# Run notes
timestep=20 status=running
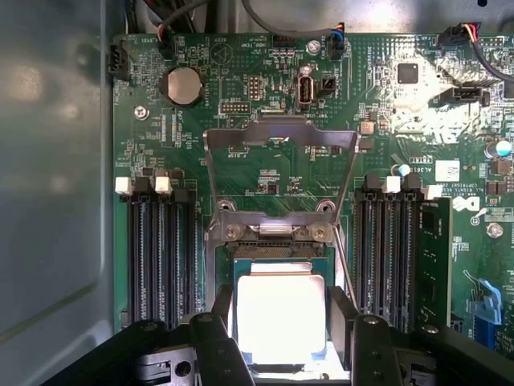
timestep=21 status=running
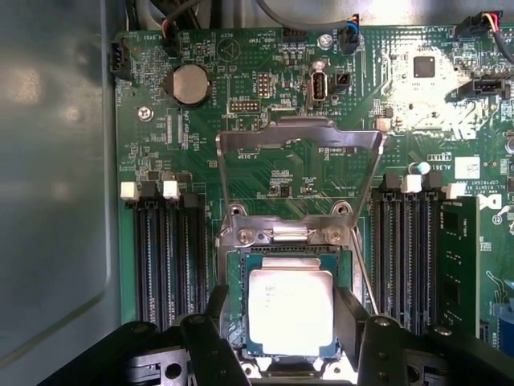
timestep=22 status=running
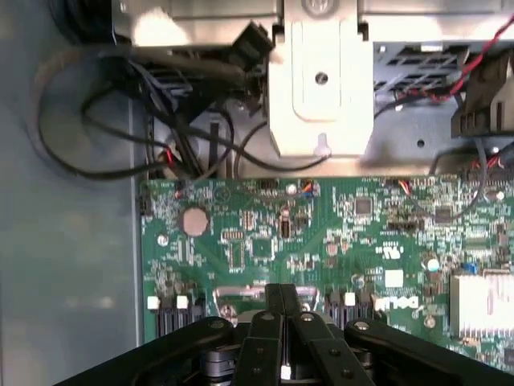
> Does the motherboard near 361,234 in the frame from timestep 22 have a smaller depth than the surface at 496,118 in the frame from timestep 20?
no
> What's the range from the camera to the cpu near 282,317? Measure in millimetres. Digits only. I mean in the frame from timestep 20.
135
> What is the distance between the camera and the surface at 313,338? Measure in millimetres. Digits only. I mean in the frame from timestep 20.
134
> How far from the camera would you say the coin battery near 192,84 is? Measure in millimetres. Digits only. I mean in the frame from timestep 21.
161
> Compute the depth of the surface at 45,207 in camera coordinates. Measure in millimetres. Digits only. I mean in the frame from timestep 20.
125
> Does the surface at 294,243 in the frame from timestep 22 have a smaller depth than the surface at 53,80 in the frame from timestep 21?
no
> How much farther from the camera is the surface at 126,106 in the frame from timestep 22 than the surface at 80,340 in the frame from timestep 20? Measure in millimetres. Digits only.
62
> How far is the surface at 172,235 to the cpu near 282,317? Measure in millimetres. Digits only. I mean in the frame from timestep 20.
75
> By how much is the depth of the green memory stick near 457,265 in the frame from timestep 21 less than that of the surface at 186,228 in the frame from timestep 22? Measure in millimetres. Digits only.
82
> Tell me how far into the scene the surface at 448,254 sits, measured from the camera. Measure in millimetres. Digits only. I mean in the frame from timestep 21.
153
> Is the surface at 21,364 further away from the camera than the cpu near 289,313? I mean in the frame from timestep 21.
no
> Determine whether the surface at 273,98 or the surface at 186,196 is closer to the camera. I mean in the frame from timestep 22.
surface at 273,98
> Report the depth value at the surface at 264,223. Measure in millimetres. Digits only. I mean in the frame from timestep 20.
167
